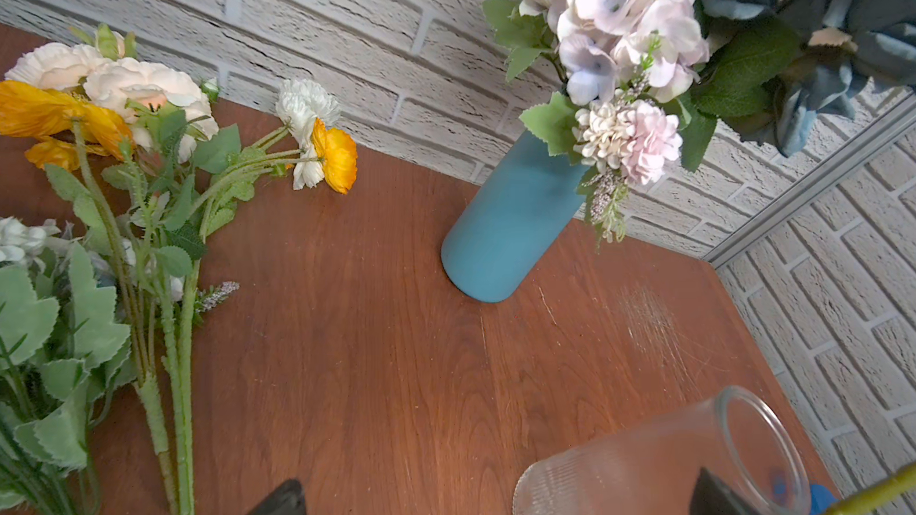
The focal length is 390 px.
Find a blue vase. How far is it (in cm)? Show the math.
Pixel: (508, 227)
Edges: (477, 194), (548, 247)
Size in the image = √((548 - 477)² + (247 - 194)²) = 89 px
True size ≈ 8.6 cm
Distance = focal length · true size / size in the image = 390 · 8.6 / 89 = 37.7 cm
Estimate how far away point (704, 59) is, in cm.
22.0
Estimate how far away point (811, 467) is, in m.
0.601
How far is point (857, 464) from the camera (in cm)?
62.9
